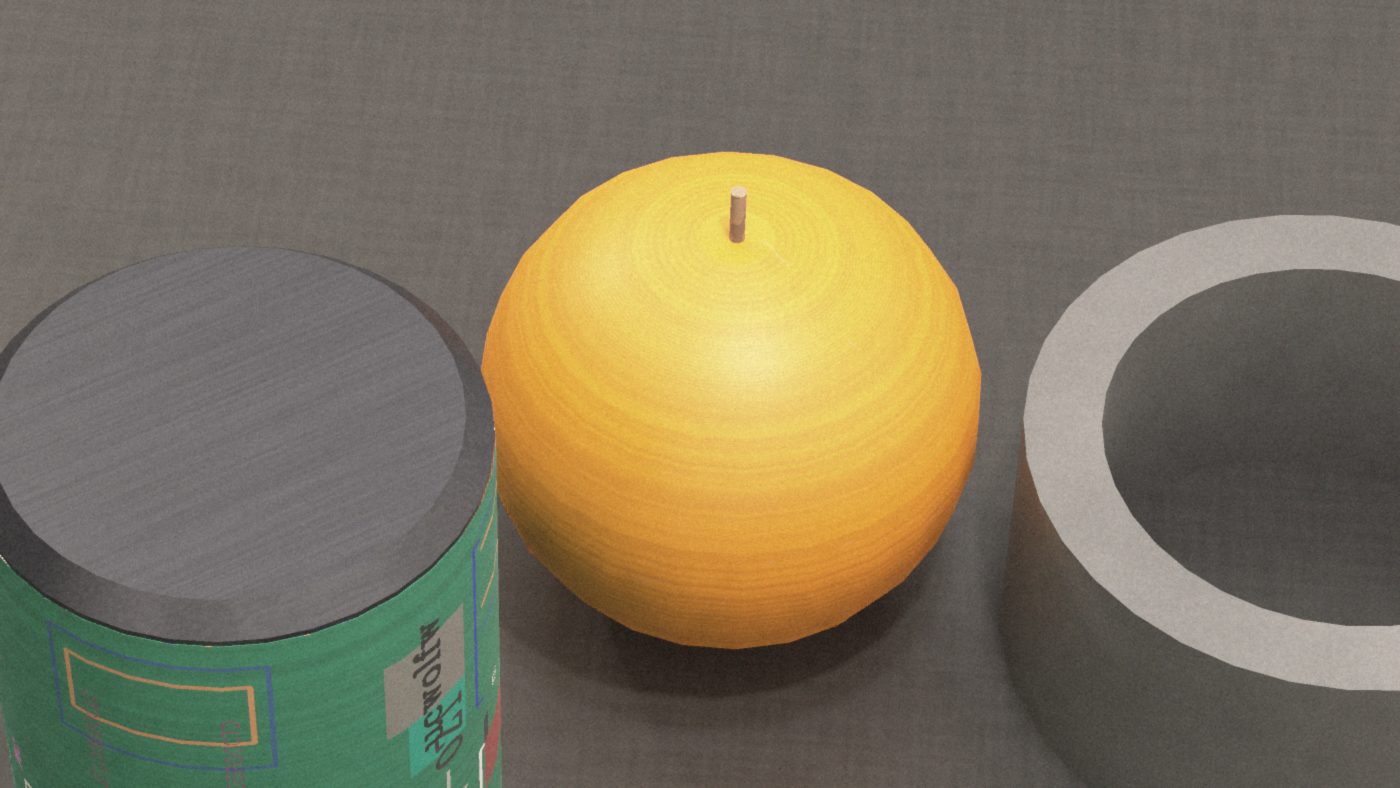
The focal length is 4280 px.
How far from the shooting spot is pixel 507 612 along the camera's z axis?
71.6 cm

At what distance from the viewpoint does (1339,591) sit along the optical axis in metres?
0.723

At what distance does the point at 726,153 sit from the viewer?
693mm

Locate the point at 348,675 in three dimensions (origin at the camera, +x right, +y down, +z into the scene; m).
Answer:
(-0.048, 0.039, 0.587)

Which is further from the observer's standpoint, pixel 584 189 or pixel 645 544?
pixel 584 189

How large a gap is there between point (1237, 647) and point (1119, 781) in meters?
0.043

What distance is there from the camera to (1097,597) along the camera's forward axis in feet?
2.175

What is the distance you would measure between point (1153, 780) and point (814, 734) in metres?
0.057

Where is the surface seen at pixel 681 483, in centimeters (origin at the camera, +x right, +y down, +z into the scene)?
(-0.3, 1.4, 66.1)

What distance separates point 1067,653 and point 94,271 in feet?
0.649

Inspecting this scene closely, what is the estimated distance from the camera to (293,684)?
58.4cm

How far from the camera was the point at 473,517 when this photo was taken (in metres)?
0.592

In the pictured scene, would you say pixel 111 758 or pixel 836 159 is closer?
pixel 111 758

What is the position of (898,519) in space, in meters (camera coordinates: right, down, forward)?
(0.031, 0.020, 0.674)

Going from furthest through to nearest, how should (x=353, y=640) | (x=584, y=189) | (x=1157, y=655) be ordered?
(x=584, y=189)
(x=1157, y=655)
(x=353, y=640)

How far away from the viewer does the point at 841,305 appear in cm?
66.6

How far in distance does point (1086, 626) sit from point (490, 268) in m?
0.151

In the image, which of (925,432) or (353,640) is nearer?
(353,640)

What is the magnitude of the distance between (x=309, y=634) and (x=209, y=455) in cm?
3.2

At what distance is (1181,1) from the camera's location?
2.693 ft

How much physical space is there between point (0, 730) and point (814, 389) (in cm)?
14.7

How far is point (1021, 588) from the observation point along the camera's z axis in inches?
27.28

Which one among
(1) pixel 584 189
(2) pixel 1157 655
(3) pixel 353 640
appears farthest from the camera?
(1) pixel 584 189
